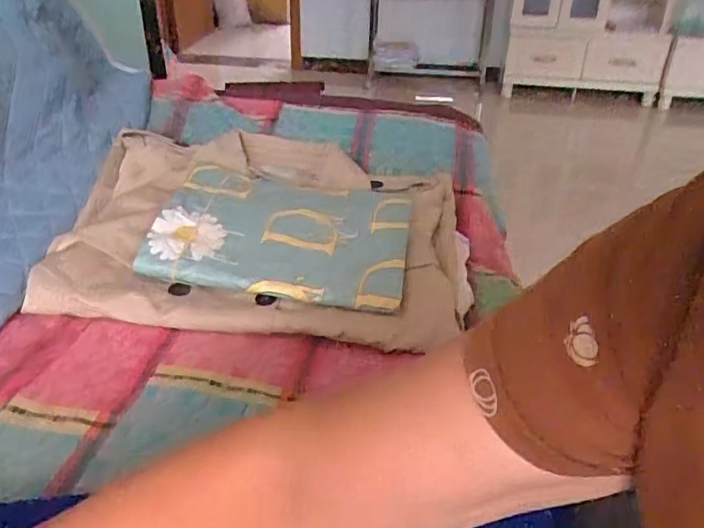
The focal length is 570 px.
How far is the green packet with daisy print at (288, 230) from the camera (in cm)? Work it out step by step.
Opposite edges: (145, 233), (405, 271)
True size: about 30.8 cm
Apparent size = sqrt((405 - 145)^2 + (271 - 233)^2) = 263 px
Distance from the camera = focal length * true size / apparent size = 570 * 30.8 / 263 = 66.8 cm
